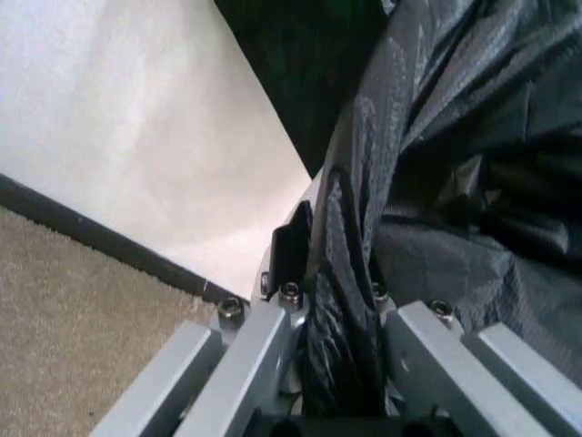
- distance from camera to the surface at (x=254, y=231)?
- 49.0 cm from the camera.
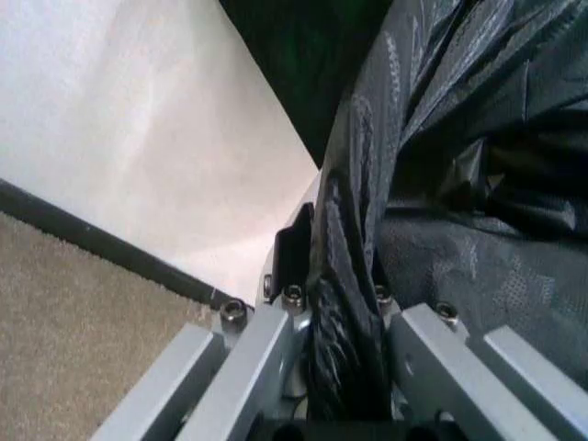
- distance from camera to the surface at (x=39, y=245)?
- 43.2 cm from the camera.
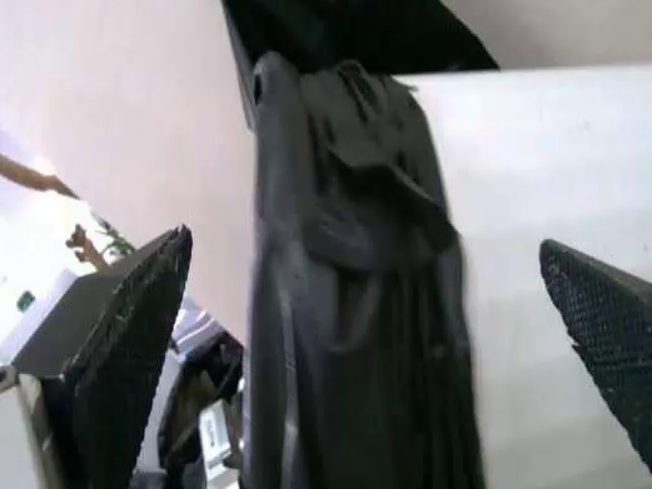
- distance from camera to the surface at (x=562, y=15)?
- 38.3 cm from the camera.
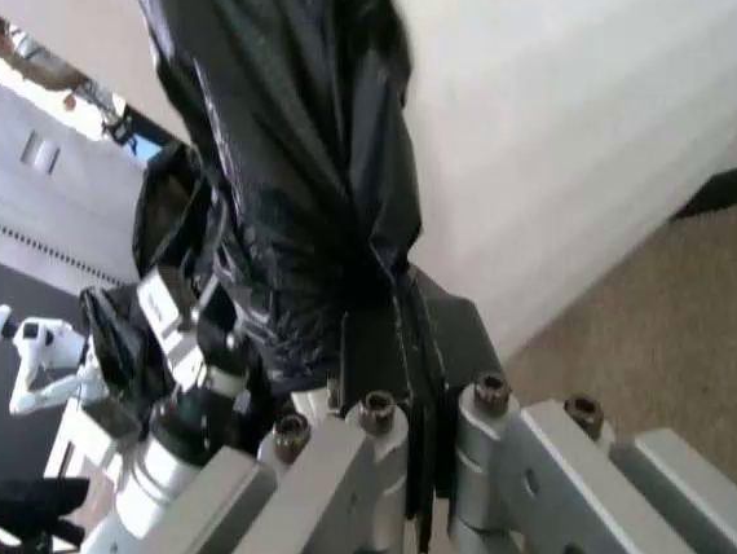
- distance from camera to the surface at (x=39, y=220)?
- 113.1 cm from the camera.
